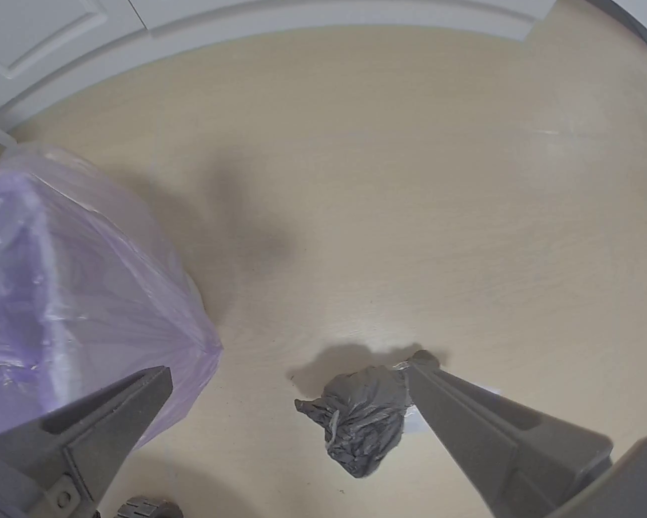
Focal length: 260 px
- What distance separates point <340, 125> from the camera?
- 35.9 cm
- depth of point <396, 425>
- 22.0 cm
- Is point <301, 282> nearer to the point the photo was taken from than point <433, 56>?
- Yes
- What's the depth to point <365, 105>?
- 36.5 cm
- distance from camera to point <208, 261>?
- 32.9 cm
- Are the camera and point <270, 17> separated by more than 20 cm?
- Yes
- If you measured straight from point <270, 17> to point <365, 105> with a ruler, what would you get?
- 24.5 cm
